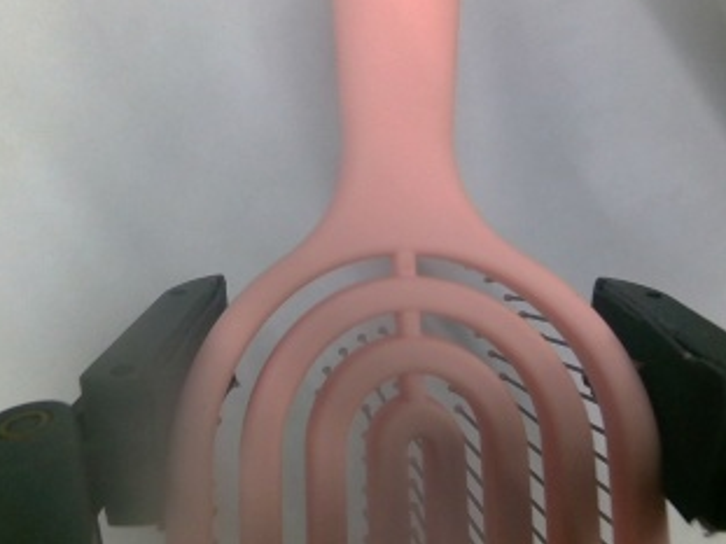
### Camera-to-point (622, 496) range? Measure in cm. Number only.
7.0

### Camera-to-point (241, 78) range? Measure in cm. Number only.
14.4

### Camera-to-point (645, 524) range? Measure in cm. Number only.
6.9

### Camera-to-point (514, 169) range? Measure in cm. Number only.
14.6

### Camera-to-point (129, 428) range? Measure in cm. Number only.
6.4

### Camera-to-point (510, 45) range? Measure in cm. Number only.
14.1

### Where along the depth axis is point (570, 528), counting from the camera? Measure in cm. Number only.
6.9

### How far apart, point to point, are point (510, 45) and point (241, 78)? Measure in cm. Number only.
7.6

